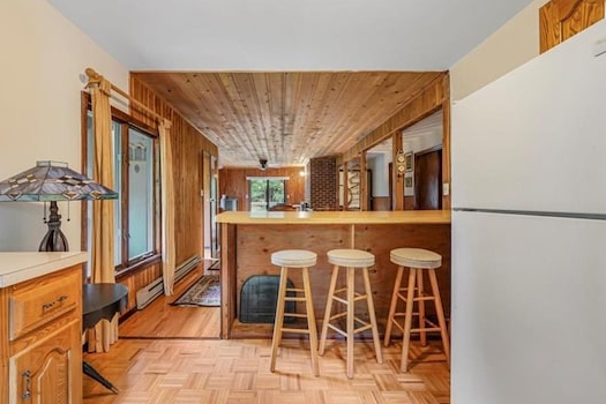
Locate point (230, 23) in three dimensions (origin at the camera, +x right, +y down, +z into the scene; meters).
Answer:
(-0.51, -1.22, 2.29)

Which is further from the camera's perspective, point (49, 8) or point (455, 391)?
point (49, 8)

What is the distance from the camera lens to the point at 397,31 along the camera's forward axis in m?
2.50

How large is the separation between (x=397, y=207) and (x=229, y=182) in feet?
23.9

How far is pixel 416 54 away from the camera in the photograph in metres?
2.91

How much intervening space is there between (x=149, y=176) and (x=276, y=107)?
1.78 meters

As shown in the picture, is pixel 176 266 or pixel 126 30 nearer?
pixel 126 30

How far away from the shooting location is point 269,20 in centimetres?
226

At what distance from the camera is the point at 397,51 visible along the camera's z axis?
2.83 metres

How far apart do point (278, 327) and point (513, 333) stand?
1.38 meters

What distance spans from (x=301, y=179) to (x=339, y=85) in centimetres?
779

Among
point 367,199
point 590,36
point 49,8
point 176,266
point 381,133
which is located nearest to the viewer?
point 590,36

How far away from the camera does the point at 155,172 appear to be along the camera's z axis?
3.86 metres

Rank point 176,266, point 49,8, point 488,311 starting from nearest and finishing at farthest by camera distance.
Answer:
1. point 488,311
2. point 49,8
3. point 176,266

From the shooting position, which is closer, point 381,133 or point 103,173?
point 103,173

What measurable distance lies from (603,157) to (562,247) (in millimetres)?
294

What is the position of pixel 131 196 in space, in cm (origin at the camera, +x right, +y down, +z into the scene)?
(-181, -5, 341)

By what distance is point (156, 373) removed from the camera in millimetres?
2124

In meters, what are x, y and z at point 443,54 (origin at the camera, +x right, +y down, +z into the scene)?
(1.19, -1.25, 2.94)

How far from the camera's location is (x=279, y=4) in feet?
6.81

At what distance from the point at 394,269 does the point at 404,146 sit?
4.10 metres

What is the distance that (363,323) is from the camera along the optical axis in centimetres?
268

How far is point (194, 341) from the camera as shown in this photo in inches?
103
